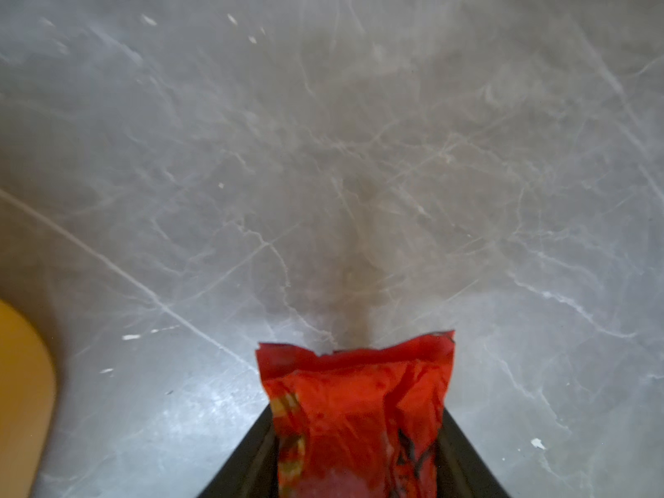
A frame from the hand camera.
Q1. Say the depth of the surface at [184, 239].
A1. From the viewpoint of this photo, the surface at [184, 239] is 119 millimeters away.

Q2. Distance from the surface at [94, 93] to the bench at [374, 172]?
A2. The 3D distance between the bench at [374, 172] and the surface at [94, 93] comes to 109 millimeters.

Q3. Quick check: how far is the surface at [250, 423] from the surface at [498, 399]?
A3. The Euclidean distance from the surface at [250, 423] to the surface at [498, 399] measures 127 millimeters.

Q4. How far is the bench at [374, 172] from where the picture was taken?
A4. The distance between the lens and the bench at [374, 172] is 120 millimeters.

